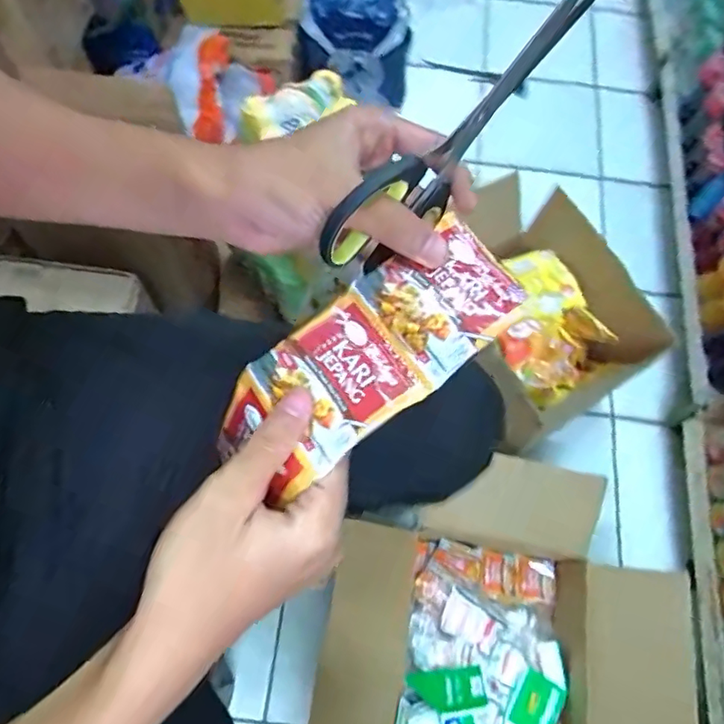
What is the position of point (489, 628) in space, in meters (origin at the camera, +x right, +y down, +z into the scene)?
(0.209, 0.437, 0.896)

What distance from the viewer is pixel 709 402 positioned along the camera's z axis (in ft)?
3.255

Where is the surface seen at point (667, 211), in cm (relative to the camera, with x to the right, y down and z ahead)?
(73.0, -35.9, 130.6)

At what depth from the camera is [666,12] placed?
1.543 metres

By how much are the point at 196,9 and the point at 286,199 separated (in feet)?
4.116

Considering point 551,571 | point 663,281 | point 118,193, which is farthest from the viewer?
point 663,281

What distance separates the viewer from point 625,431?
3.722 feet

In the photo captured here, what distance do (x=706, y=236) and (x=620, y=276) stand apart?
0.336 m

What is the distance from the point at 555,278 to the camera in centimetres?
100.8

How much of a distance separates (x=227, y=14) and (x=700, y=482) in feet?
4.521

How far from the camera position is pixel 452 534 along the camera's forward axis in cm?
92.8

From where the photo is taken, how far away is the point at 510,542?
2.949 feet

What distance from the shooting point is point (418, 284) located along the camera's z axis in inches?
11.18

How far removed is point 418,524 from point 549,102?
1.264 m

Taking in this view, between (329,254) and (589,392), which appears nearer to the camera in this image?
(329,254)

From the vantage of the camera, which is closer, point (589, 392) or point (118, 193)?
point (118, 193)

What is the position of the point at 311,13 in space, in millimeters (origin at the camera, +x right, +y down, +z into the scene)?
(-114, -788, 1235)

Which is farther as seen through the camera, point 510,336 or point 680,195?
point 680,195

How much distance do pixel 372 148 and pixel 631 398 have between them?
39.58 inches

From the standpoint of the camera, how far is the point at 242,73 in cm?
119.0

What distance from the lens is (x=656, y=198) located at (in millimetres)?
1333

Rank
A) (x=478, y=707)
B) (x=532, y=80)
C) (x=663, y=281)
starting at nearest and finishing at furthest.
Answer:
(x=478, y=707) → (x=663, y=281) → (x=532, y=80)

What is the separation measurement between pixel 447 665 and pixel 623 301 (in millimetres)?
673
